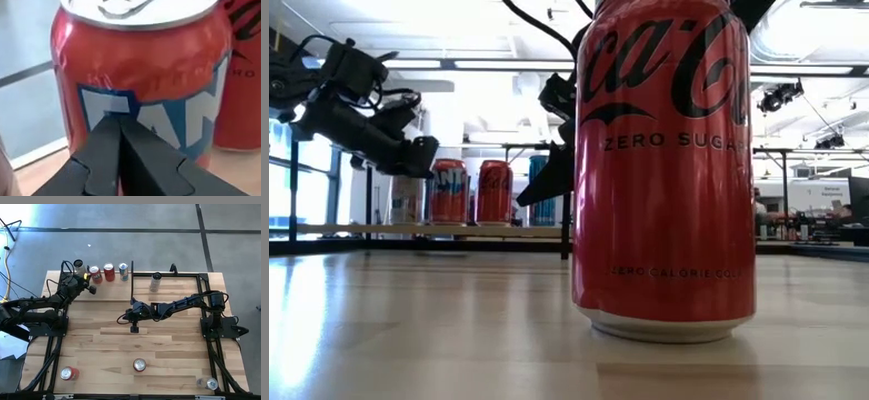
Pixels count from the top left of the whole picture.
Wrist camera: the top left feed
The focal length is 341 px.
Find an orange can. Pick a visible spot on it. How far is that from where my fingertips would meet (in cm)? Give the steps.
Where the fingertips would meet: pixel (119, 132), depth ≈ 11.0 cm
Orange can: pixel (144, 39), depth ≈ 9.9 cm
Forward = object depth − fingertip depth = 9.9 − 11.0 = -1.1 cm
Right of the fingertips ≈ 0.6 cm
Down from the fingertips ≈ -2.9 cm
Distance = √(forward² + right² + down²) = √((-1.1)² + 0.6² + (-2.9)²) = 3.2 cm
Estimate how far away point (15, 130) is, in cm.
151.0
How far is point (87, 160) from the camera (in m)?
0.07
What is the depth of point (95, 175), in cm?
6.6
